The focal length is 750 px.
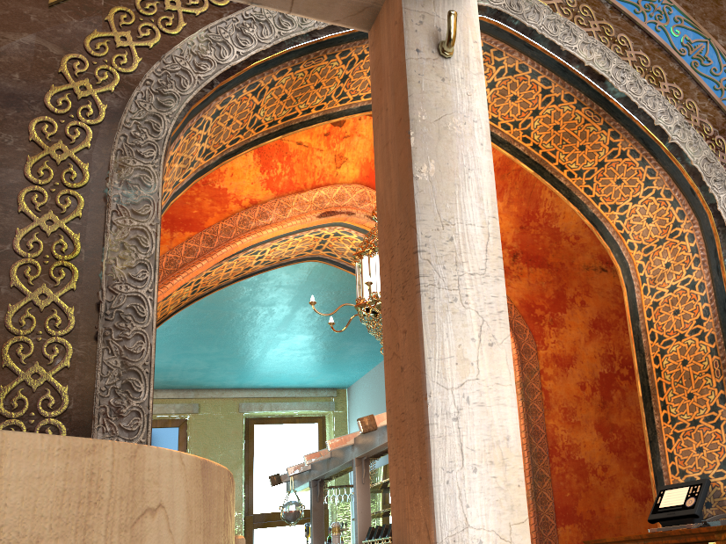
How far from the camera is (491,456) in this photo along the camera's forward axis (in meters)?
1.54

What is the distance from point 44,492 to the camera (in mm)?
471

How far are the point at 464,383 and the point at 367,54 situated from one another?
3716 mm

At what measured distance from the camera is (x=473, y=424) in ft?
5.10

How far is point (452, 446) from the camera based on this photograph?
1522 millimetres

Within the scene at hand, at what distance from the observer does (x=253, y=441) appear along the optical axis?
14599mm

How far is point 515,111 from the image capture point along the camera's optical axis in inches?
221

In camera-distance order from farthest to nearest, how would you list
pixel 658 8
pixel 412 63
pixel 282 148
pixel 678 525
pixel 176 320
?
pixel 176 320
pixel 282 148
pixel 658 8
pixel 678 525
pixel 412 63

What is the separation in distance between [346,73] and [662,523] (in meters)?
3.76

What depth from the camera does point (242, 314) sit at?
34.8ft

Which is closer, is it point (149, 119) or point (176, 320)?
point (149, 119)

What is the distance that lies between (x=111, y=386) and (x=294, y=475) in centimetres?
958

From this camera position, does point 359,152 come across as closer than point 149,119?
No

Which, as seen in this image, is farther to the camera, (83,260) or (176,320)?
(176,320)

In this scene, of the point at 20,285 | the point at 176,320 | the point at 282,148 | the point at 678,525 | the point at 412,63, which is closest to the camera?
the point at 412,63

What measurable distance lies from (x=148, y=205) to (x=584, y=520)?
5667 millimetres

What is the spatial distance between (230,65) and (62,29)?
75cm

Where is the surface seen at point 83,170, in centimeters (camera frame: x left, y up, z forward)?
(124, 45, 376)

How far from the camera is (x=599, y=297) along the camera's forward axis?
27.6ft

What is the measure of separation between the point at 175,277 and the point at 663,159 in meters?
4.23

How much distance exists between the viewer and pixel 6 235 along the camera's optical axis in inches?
141

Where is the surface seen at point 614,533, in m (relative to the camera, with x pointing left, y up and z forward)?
(-2.65, -2.74, 7.39)

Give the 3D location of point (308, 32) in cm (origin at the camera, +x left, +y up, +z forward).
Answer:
(30, 134, 444)
